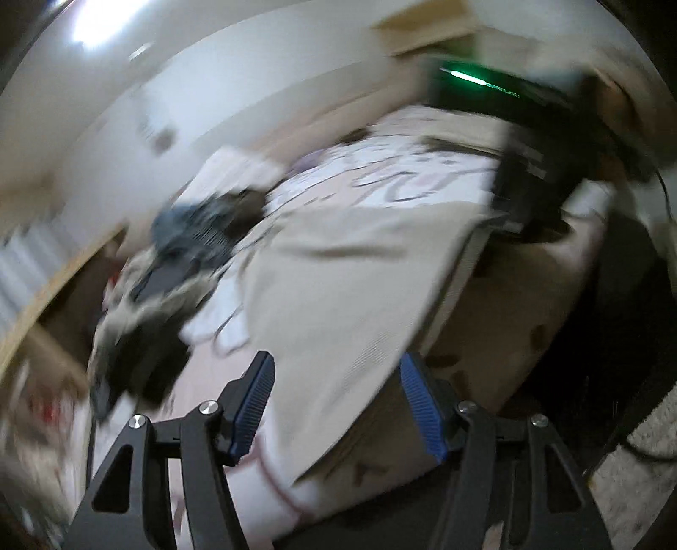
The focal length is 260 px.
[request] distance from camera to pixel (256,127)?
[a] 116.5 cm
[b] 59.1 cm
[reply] [a] 116.5 cm
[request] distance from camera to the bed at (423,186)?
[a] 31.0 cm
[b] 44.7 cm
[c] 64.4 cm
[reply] [b] 44.7 cm
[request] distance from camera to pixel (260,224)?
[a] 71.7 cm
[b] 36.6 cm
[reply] [a] 71.7 cm
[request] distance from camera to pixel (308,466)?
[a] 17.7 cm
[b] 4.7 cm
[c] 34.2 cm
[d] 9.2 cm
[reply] [a] 17.7 cm
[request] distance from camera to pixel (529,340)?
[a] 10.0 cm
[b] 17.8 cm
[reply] [b] 17.8 cm
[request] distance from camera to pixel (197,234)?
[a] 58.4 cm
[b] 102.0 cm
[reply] [a] 58.4 cm
